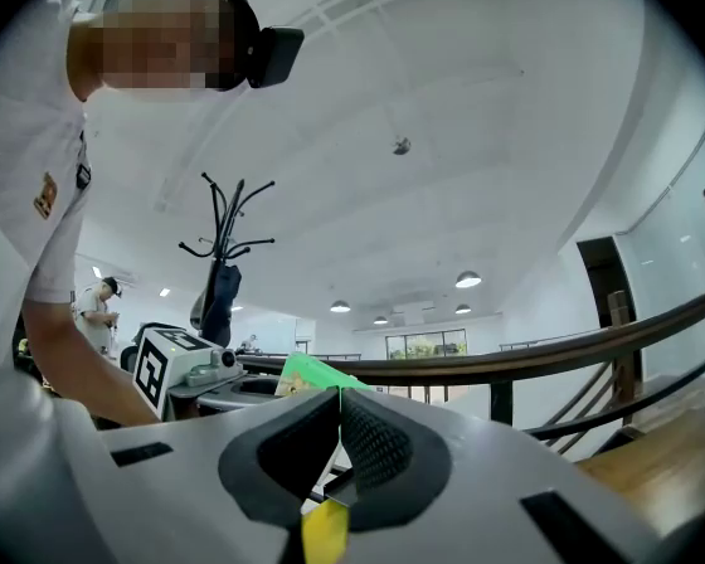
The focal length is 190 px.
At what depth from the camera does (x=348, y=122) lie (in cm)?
212.7

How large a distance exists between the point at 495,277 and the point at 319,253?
532.3 centimetres

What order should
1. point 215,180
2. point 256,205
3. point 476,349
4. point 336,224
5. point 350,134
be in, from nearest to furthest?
point 350,134 → point 215,180 → point 256,205 → point 336,224 → point 476,349

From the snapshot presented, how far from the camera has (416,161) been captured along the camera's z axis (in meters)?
2.686

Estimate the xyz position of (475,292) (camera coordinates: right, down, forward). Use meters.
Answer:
(4.154, 0.322, 5.884)

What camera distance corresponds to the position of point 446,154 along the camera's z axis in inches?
99.50

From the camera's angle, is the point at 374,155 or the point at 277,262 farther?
the point at 277,262

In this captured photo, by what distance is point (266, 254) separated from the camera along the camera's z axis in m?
4.576

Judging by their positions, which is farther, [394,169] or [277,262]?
[277,262]

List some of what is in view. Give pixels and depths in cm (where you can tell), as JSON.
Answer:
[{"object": "package", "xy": [310, 375]}, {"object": "coat stand", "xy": [224, 241], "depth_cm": 63.3}]

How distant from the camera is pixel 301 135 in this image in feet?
7.282

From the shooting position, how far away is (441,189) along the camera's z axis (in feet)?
10.308

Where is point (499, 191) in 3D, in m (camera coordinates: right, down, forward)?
(2.843, -1.754, 3.043)

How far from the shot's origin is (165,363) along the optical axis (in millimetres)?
112

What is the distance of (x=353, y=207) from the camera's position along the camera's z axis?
3504 mm

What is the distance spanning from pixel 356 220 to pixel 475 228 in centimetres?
273.8

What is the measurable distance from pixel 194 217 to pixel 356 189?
3.288 meters

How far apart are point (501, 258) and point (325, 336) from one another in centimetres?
633.0
